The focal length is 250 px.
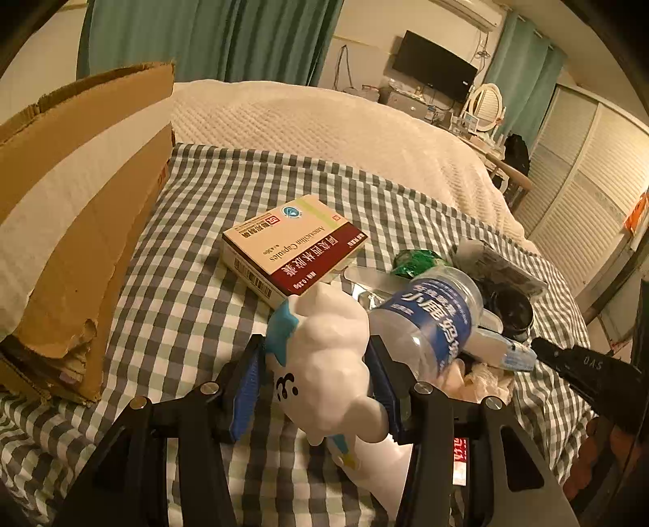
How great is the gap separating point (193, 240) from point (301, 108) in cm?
31.8

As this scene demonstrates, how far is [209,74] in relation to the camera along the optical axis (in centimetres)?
148.0

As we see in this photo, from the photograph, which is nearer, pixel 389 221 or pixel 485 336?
pixel 485 336

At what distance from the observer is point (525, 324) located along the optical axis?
0.227 m

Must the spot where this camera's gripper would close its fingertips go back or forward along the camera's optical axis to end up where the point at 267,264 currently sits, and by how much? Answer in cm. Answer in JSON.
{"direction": "forward", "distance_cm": 2.9}

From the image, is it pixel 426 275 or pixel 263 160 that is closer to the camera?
pixel 426 275

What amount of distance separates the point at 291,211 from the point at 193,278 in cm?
9.7

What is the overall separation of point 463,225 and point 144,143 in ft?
1.298

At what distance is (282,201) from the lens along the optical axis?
25.8 cm

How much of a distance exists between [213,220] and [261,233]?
0.072 m

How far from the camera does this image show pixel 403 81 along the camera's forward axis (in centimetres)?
157.7

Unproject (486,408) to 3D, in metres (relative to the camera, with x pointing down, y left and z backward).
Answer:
(0.043, -0.056, -0.059)

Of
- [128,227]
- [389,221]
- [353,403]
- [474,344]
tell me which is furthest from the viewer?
[389,221]

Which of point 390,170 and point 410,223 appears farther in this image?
point 390,170

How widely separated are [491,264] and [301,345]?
25.1cm

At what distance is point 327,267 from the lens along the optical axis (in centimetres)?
17.6

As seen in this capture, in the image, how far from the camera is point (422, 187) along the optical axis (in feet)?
1.163

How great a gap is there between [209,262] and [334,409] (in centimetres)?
14.8

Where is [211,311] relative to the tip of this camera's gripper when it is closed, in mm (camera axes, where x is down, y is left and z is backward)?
(-12, 69, -25)

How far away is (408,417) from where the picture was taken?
0.212 ft

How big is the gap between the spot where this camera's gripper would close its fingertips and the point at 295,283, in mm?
43

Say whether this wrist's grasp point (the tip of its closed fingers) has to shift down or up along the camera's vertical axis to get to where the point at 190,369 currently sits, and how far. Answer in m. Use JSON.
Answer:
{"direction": "down", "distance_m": 0.020}

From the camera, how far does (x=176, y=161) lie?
0.273 meters

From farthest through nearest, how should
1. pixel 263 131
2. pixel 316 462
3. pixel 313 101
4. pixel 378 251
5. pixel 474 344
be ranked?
pixel 313 101 → pixel 263 131 → pixel 378 251 → pixel 474 344 → pixel 316 462

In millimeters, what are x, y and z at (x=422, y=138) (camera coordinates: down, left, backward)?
(-301, -233, -447)

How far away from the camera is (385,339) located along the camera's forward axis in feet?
0.389

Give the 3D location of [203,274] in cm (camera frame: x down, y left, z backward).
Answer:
(-0.2, 8.4, -17.4)
